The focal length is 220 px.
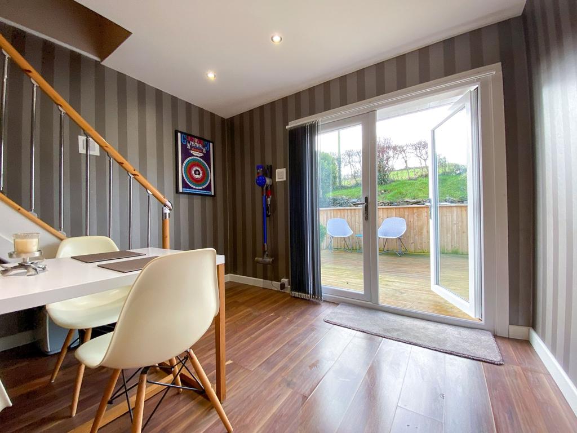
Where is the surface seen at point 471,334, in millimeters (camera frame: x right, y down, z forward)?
(1420, 913, 1737)

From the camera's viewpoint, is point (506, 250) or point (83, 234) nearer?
point (506, 250)

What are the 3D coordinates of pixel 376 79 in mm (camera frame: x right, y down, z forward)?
(856, -1335, 2186)

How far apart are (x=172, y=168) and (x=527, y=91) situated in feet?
11.1

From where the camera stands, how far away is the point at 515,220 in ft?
5.46

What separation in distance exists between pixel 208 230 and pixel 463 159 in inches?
121

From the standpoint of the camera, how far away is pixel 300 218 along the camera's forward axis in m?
2.61

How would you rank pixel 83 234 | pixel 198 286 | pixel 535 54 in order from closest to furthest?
pixel 198 286 < pixel 535 54 < pixel 83 234

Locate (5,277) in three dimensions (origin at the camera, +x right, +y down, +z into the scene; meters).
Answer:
(-0.94, 0.20, 0.74)

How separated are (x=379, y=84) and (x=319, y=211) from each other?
1396mm

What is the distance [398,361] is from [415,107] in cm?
227

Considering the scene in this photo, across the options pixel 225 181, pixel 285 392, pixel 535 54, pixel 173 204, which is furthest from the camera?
pixel 225 181

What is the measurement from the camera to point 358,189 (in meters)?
2.37

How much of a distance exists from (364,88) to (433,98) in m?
0.63

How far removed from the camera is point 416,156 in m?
3.07

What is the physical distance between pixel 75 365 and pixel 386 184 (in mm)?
3419

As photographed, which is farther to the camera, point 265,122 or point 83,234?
point 265,122

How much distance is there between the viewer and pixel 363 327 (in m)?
1.90

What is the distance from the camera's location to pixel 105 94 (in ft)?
7.32

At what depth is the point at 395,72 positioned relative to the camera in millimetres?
2090

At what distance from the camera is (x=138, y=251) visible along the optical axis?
1.40 meters

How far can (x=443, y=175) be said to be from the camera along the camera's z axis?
237cm

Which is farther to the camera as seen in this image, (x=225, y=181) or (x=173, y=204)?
(x=225, y=181)
